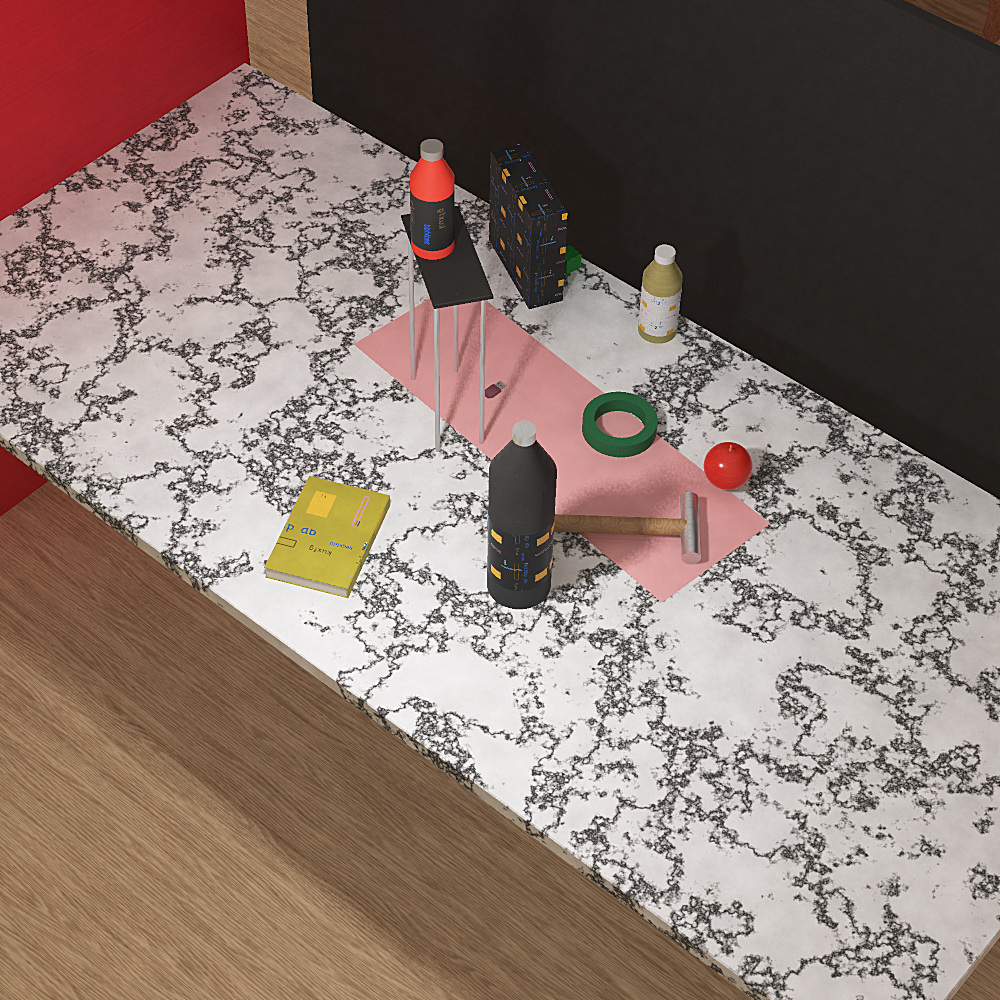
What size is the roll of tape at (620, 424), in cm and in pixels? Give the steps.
True span ≈ 10.6 cm
Edges: (583, 420), (656, 428)
Span in pixels = sqrt((656 - 583)^2 + (428 - 420)^2) = 73 px
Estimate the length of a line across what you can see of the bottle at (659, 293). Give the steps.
True span ≈ 5.8 cm
Edges: (641, 292), (680, 296)
Span in pixels = sqrt((680 - 641)^2 + (296 - 292)^2) = 39 px
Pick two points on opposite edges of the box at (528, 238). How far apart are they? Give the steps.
True span ≈ 24.1 cm
Edges: (528, 149), (528, 308)
Span in pixels = 308 - 149 = 159 px
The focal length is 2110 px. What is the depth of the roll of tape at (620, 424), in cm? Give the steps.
Depth = focal length * true span / span in pixels = 2110 * 10.6 / 73 = 306.4 cm
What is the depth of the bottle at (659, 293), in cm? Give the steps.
Depth = focal length * true span / span in pixels = 2110 * 5.8 / 39 = 313.8 cm
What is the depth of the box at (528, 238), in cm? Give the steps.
Depth = focal length * true span / span in pixels = 2110 * 24.1 / 159 = 319.8 cm
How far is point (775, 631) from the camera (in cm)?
284.3
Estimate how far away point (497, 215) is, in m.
3.269
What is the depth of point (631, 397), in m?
3.092
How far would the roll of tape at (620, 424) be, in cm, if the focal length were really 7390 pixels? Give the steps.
Depth = focal length * true span / span in pixels = 7390 * 10.6 / 73 = 1073.1 cm
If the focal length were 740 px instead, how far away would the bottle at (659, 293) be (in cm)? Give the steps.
Depth = focal length * true span / span in pixels = 740 * 5.8 / 39 = 110.1 cm
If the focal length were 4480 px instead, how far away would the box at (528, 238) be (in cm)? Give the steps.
Depth = focal length * true span / span in pixels = 4480 * 24.1 / 159 = 679.0 cm
